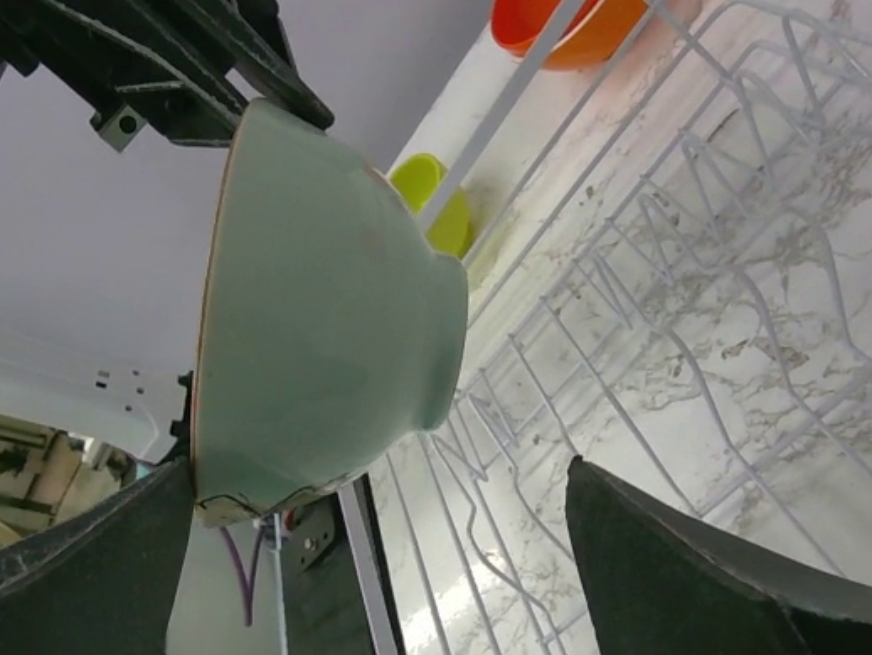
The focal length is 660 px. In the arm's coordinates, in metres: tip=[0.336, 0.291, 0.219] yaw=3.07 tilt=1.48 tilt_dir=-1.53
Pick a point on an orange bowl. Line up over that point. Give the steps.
Orange bowl: at (613, 9)
Going straight down, the gripper lands at: (797, 607)
Gap right in the image ≈ 0.028 m, ignoring height (the point only appears left of the landing spot because of the viewpoint)
Gap up in the image ≈ 0.343 m
Image right, in the arm's axes = (cos(yaw), sin(yaw)) = (cos(3.07), sin(3.07)) = (-0.997, 0.072)
Image up, in the arm's axes = (-sin(yaw), cos(yaw)) = (-0.072, -0.997)
Move = gap right × image right + gap up × image up = 0.028 × (-0.997, 0.072) + 0.343 × (-0.072, -0.997) = (-0.053, -0.340) m
Goal = tip + move = (0.336, 0.291) + (-0.053, -0.340) = (0.283, -0.049) m
Length of the move = √((-0.053)² + (-0.340)²) = 0.344 m
Lined up to begin with (within 0.02 m)? 0.344 ≥ 0.02, so no
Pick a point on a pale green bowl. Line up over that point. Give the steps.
Pale green bowl: at (332, 334)
Going straight down, the gripper lands at: (797, 607)
Gap right in the image ≈ 0.011 m, ignoring height (the point only appears left of the landing spot because of the viewpoint)
Gap up in the image ≈ 0.025 m
Image right, in the arm's axes = (cos(yaw), sin(yaw)) = (cos(3.07), sin(3.07)) = (-0.997, 0.072)
Image up, in the arm's axes = (-sin(yaw), cos(yaw)) = (-0.072, -0.997)
Move = gap right × image right + gap up × image up = 0.011 × (-0.997, 0.072) + 0.025 × (-0.072, -0.997) = (-0.013, -0.024) m
Goal = tip + move = (0.336, 0.291) + (-0.013, -0.024) = (0.323, 0.267) m
Length of the move = √((-0.013)² + (-0.024)²) = 0.027 m
Lined up to begin with (within 0.02 m)? 0.027 ≥ 0.02, so no
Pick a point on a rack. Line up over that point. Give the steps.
Rack: at (699, 317)
Going straight down, the gripper lands at: (797, 607)
Gap right in the image ≈ 0.000 m
Gap up in the image ≈ 0.145 m
Image right, in the arm's axes = (cos(yaw), sin(yaw)) = (cos(3.07), sin(3.07)) = (-0.997, 0.072)
Image up, in the arm's axes = (-sin(yaw), cos(yaw)) = (-0.072, -0.997)
Move = gap right × image right + gap up × image up = 0.000 × (-0.997, 0.072) + 0.145 × (-0.072, -0.997) = (-0.010, -0.145) m
Goal = tip + move = (0.336, 0.291) + (-0.010, -0.145) = (0.326, 0.146) m
Length of the move = √((-0.010)² + (-0.145)²) = 0.145 m
Lined up to begin with (within 0.02 m)? 0.145 ≥ 0.02, so no
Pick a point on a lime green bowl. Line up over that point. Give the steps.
Lime green bowl: at (421, 172)
Going straight down, the gripper lands at: (797, 607)
Gap right in the image ≈ -0.155 m
Gap up in the image ≈ 0.370 m
Image right, in the arm's axes = (cos(yaw), sin(yaw)) = (cos(3.07), sin(3.07)) = (-0.997, 0.072)
Image up, in the arm's axes = (-sin(yaw), cos(yaw)) = (-0.072, -0.997)
Move = gap right × image right + gap up × image up = -0.155 × (-0.997, 0.072) + 0.370 × (-0.072, -0.997) = (0.128, -0.380) m
Goal = tip + move = (0.336, 0.291) + (0.128, -0.380) = (0.464, -0.089) m
Length of the move = √(0.128² + (-0.380)²) = 0.401 m
Lined up to begin with (within 0.02 m)? 0.401 ≥ 0.02, so no
